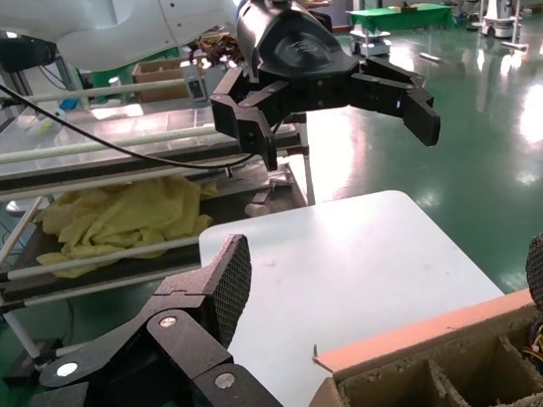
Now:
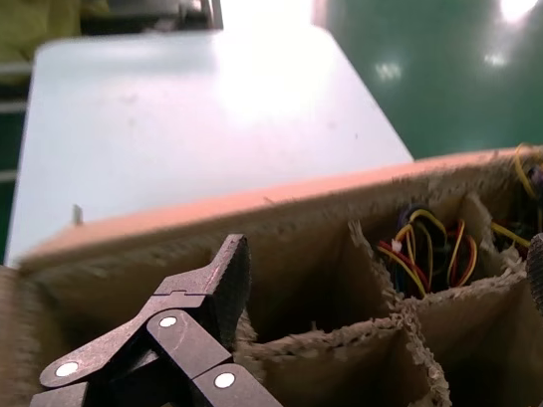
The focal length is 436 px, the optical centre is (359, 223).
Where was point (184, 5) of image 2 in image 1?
[273, 179]
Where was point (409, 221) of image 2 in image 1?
[538, 331]
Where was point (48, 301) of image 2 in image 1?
[345, 398]
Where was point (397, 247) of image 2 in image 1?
[536, 349]
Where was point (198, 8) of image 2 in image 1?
[284, 180]
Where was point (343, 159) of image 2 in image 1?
[442, 292]
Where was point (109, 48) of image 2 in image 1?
[246, 227]
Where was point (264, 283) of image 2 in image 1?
[449, 382]
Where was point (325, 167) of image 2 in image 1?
[429, 300]
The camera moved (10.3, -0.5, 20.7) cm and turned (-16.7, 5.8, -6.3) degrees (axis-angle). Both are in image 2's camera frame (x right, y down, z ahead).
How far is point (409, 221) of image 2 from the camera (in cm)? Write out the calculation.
In image 1: (538, 331)
Lens distortion: small
With the camera's turn undone = (538, 331) rotated by (16.7, -5.8, 6.3) degrees = (478, 216)
Disparity in x = 478 - 409 = 69 px
Pixels from centre = 478 - 359 = 119 px
Depth = (focal length * move right - pixels from centre * move ahead) / disparity = (436 * 10.3 - 119 * 20.7) / 69 = (4490.8 - 2463.3) / 69 = 2027.5 / 69 = 29.4 cm
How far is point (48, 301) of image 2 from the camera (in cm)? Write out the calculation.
In image 1: (345, 398)
Lens distortion: small
With the camera's turn undone = (345, 398) rotated by (16.7, -5.8, 6.3) degrees = (291, 259)
Disparity in x = 291 - 48 = 243 px
Pixels from centre = 291 - 359 = -68 px
Depth = (focal length * move right - pixels from centre * move ahead) / disparity = (436 * 10.3 - (-68) * 20.7) / 243 = (4490.8 - (-1407.6)) / 243 = 5898.4 / 243 = 24.3 cm
